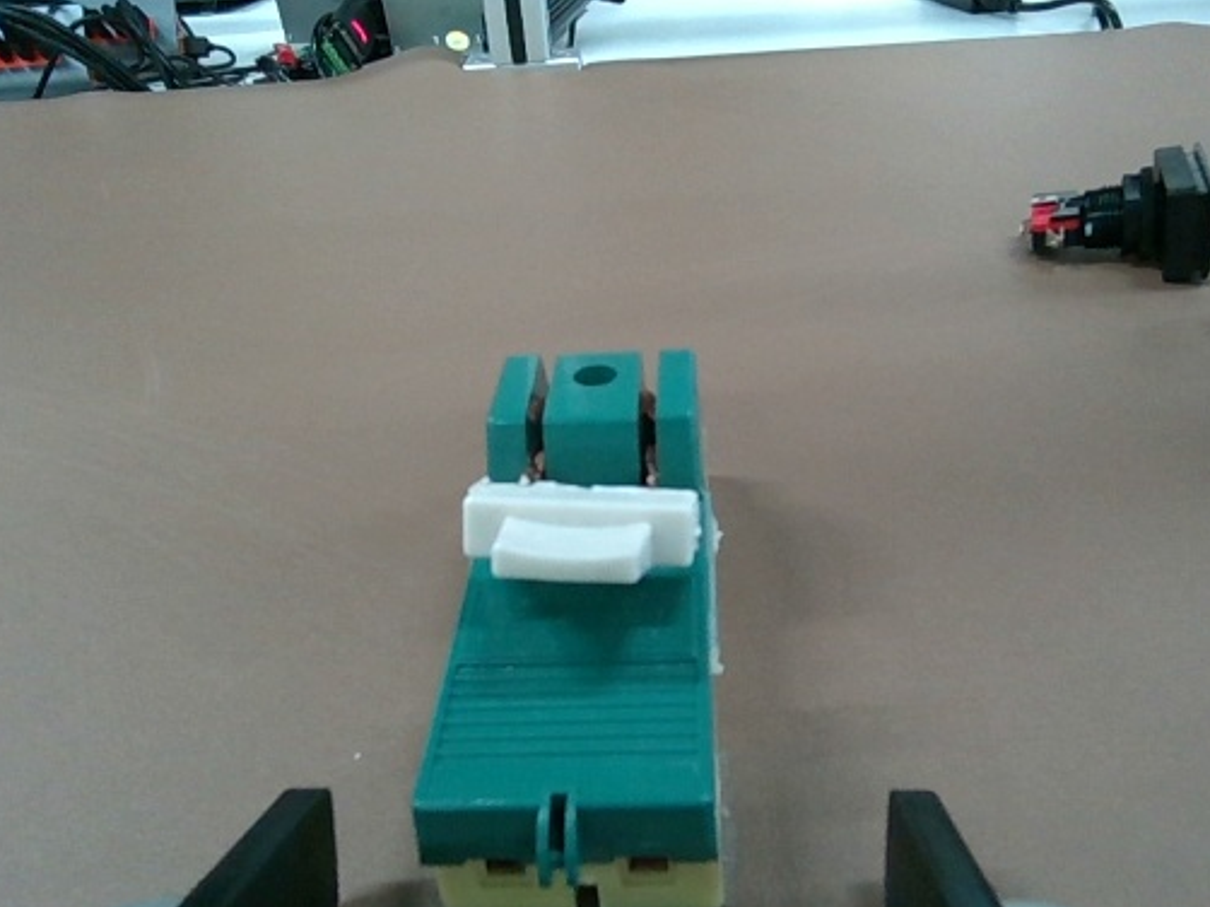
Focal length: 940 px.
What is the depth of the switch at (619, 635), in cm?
15.4
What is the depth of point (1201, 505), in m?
0.22
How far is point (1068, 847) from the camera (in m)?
0.15
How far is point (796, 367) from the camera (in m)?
0.29
